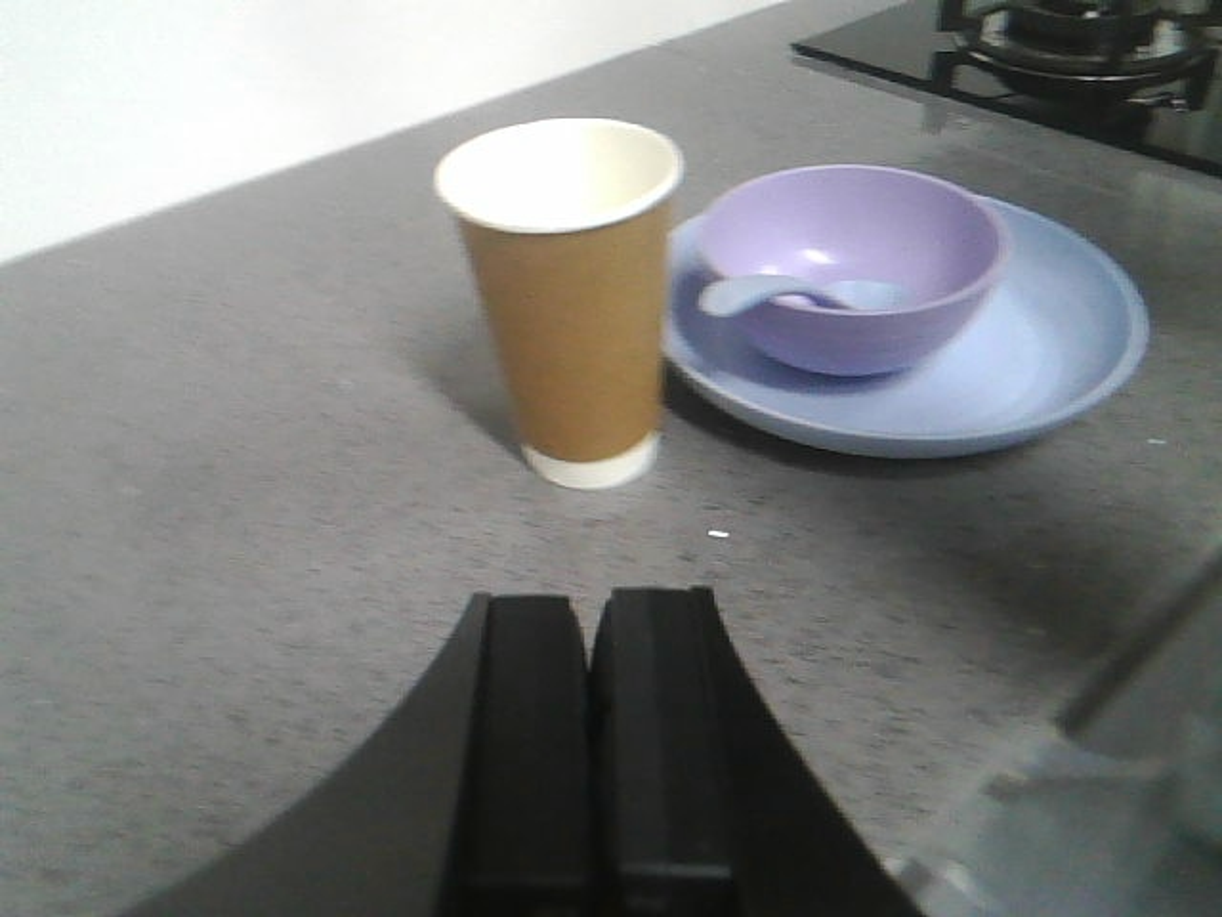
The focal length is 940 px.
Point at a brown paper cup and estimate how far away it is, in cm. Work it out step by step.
Pixel: (558, 201)
Edges: (533, 466), (563, 120)
Size in pixels = √((563 − 533)² + (466 − 120)²) = 347 px
True size ≈ 14.3 cm
Depth = focal length × true size / size in pixels = 940 × 14.3 / 347 = 38.7 cm
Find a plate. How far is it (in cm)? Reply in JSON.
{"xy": [1058, 335], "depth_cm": 44.3}
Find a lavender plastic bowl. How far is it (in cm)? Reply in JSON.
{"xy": [833, 228], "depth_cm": 48.8}
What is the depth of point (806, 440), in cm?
38.4
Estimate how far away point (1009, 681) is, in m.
0.315
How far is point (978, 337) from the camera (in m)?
0.454
